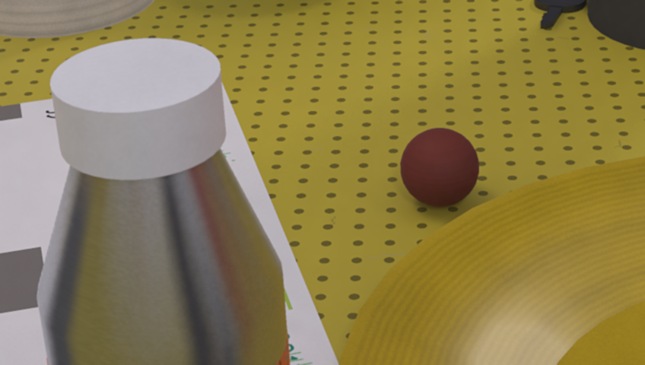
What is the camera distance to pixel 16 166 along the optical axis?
21.48 inches

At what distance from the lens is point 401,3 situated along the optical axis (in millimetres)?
654

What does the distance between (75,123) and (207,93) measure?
2.3 centimetres

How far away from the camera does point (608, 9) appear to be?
61.0cm

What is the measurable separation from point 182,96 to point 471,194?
0.853ft

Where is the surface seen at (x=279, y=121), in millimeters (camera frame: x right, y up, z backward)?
(-16, 22, -566)

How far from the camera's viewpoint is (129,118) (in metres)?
0.261

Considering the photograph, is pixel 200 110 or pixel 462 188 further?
pixel 462 188

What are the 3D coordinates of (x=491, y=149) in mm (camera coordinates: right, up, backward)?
(59, 12, -540)

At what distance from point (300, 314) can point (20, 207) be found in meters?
0.117

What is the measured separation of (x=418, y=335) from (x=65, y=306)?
0.158 metres

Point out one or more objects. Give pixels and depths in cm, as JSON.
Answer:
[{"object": "ball", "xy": [440, 167], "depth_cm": 49.1}]

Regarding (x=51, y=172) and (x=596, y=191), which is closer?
(x=596, y=191)

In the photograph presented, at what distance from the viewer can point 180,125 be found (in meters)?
0.265

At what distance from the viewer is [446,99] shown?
575 mm

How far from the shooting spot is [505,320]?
1.420 feet

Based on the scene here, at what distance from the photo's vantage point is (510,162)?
53.1 centimetres

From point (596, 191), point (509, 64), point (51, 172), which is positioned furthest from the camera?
point (509, 64)
